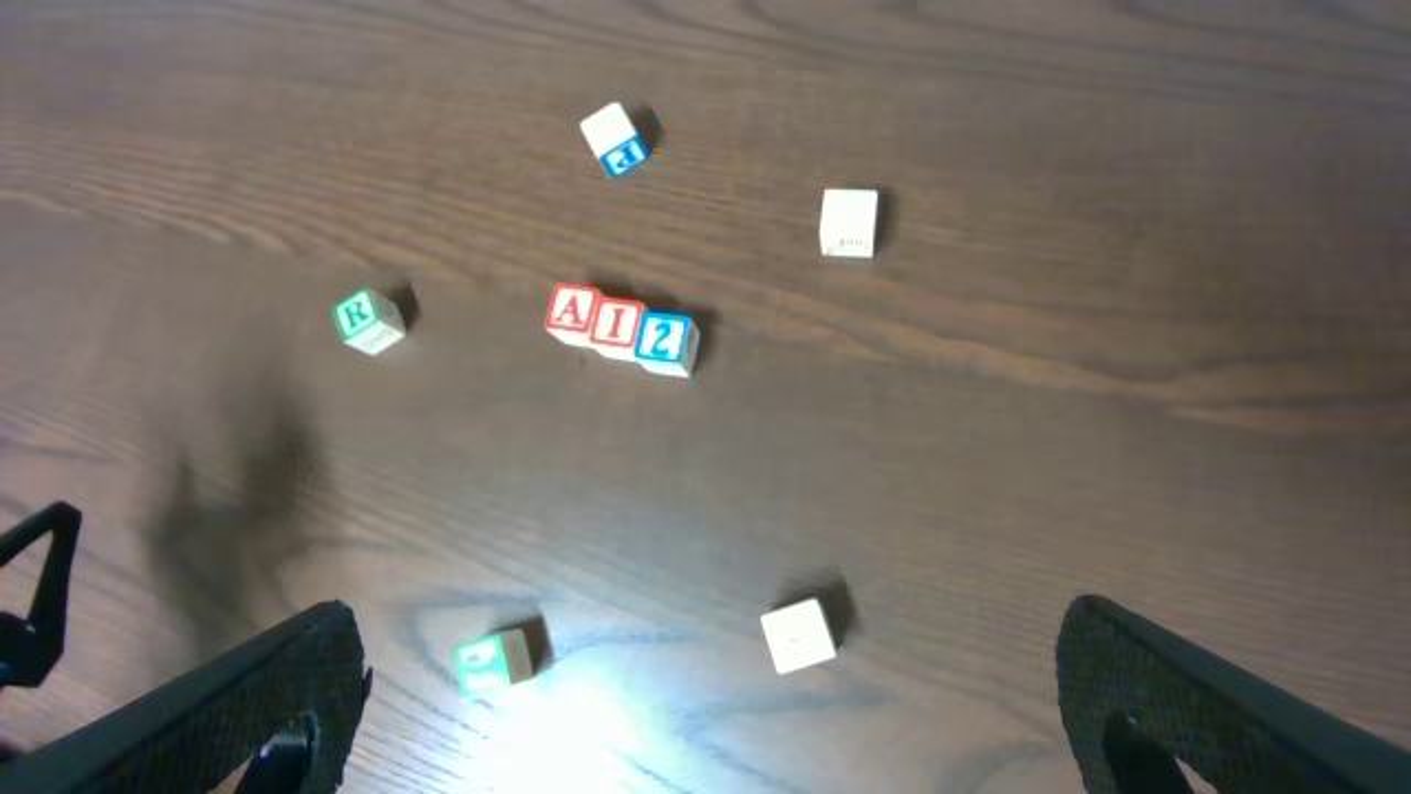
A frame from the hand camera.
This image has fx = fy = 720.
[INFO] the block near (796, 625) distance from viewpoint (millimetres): 364
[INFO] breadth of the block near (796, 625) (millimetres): 30
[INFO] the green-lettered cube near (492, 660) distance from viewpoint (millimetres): 394
